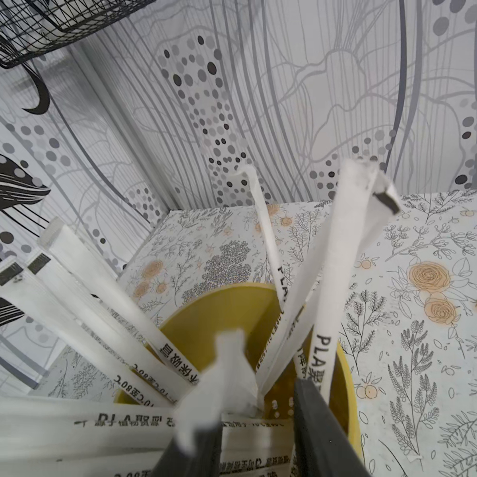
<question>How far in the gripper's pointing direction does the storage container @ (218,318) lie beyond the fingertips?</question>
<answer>I'd say 0.065 m.</answer>
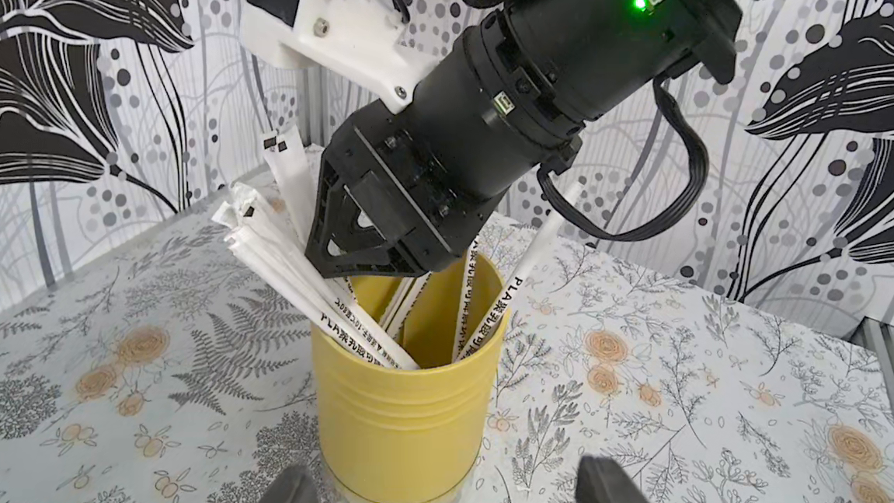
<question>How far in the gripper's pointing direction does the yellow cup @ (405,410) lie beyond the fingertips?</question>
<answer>I'd say 0.127 m.</answer>
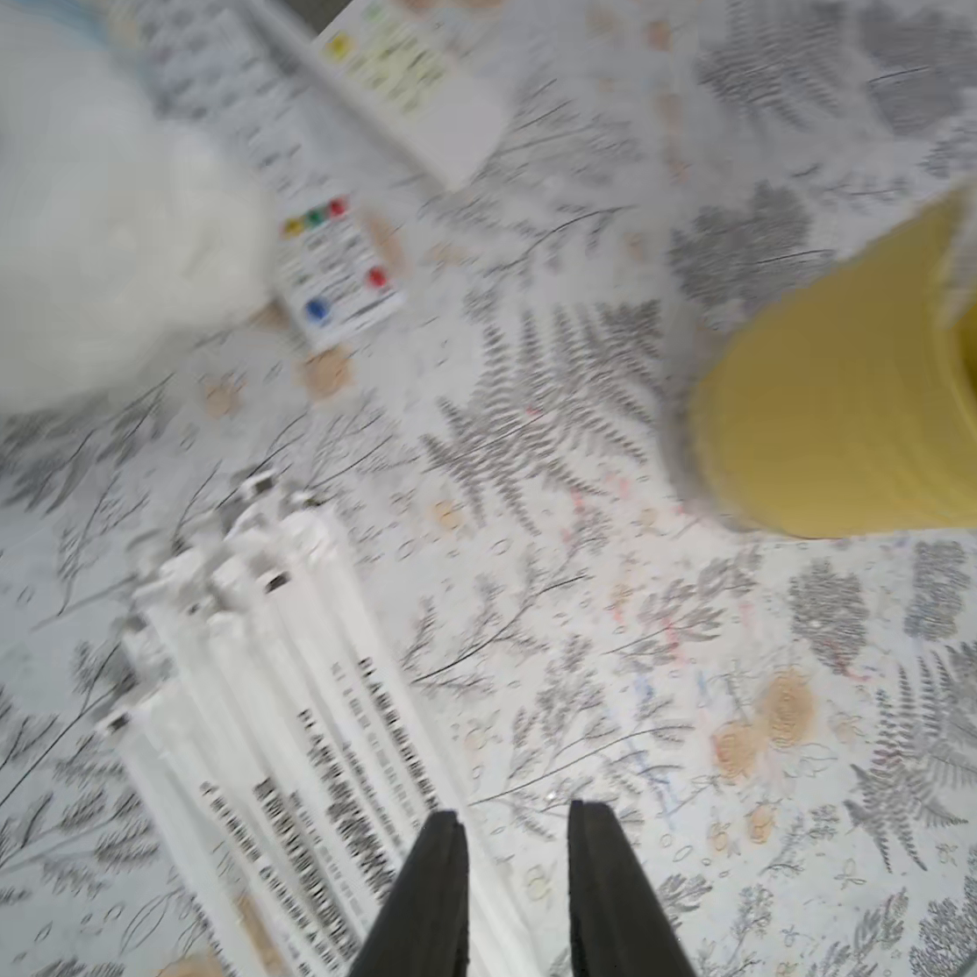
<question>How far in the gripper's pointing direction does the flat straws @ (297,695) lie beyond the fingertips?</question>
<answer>I'd say 0.114 m.</answer>
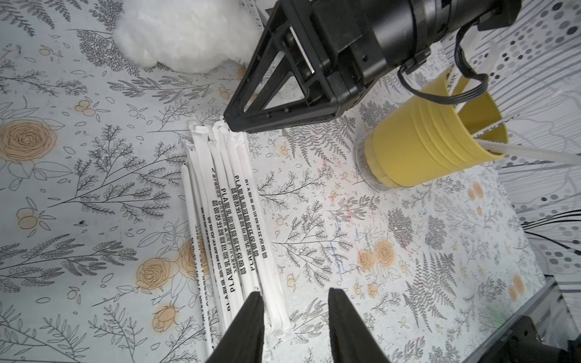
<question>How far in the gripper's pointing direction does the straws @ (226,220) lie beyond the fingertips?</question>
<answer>I'd say 0.123 m.</answer>
